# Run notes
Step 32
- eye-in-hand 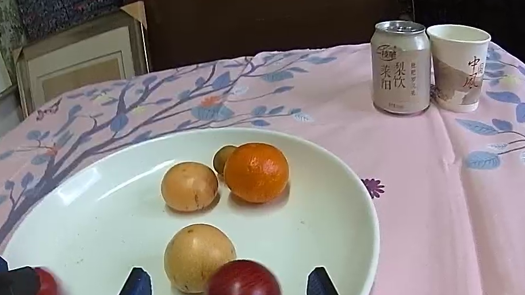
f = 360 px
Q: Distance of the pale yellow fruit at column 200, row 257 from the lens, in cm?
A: 19.1 cm, roughly.
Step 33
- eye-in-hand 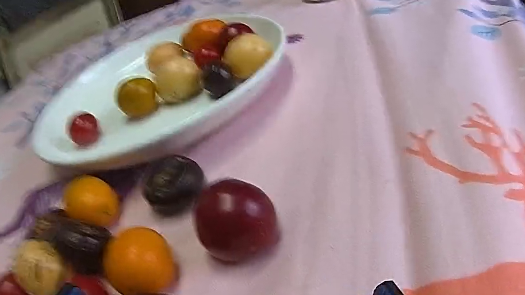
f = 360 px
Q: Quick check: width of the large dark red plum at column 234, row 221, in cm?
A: Somewhere near 3.9 cm.
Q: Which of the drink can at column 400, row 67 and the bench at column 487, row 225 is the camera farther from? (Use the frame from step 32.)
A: The drink can, I'd say.
